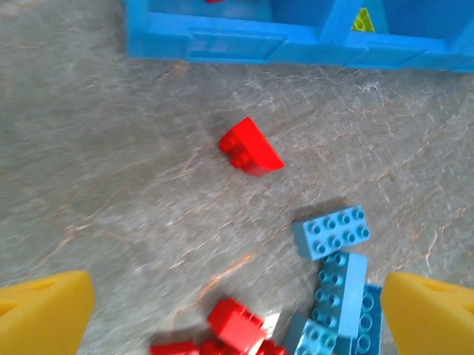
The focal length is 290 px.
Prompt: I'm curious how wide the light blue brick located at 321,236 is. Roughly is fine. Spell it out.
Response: three centimetres

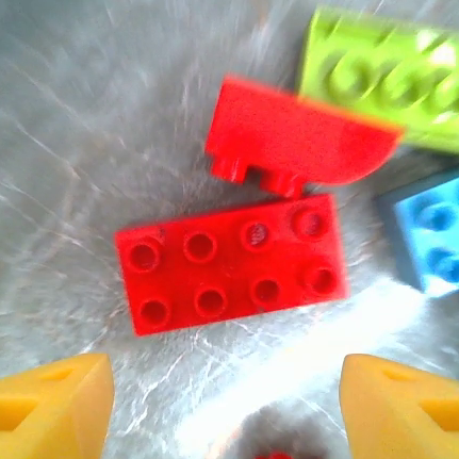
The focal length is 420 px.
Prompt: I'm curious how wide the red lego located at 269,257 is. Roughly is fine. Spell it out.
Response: three centimetres

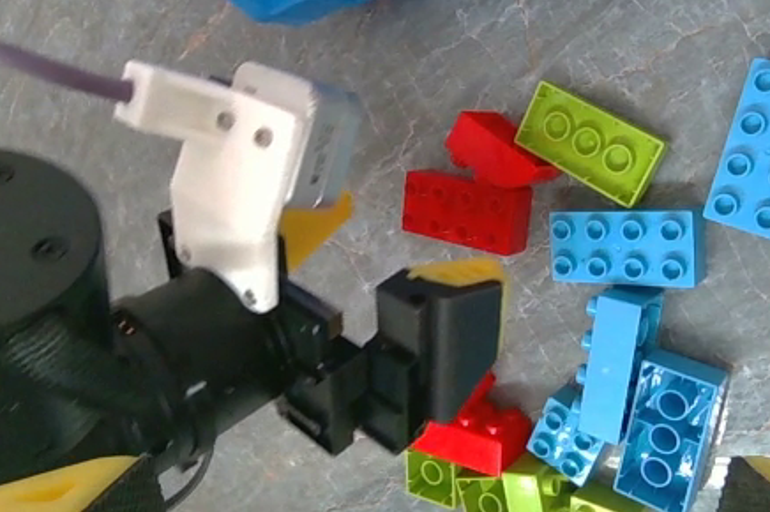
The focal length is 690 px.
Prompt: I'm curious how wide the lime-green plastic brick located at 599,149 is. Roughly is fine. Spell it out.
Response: three centimetres

